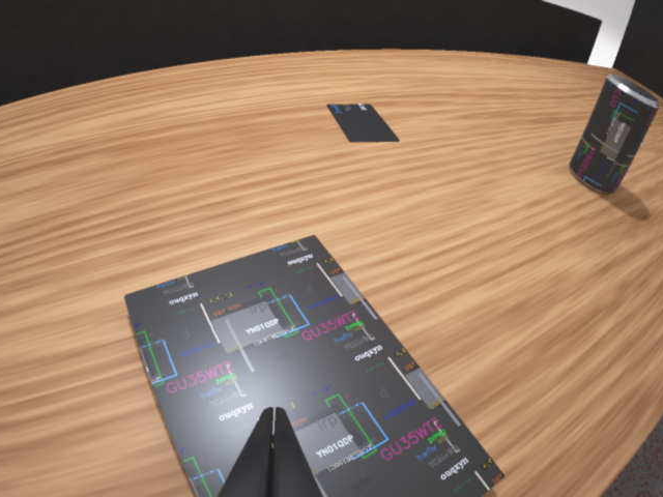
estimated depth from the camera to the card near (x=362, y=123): 41.9 centimetres
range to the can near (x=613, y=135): 35.3 centimetres
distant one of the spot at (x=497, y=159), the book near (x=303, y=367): The spot at (x=497, y=159)
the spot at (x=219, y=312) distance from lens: 21.3 centimetres
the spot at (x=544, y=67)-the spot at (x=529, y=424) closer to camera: The spot at (x=529, y=424)
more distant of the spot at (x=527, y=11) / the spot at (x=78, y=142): The spot at (x=527, y=11)
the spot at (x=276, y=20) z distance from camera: 62.8 centimetres
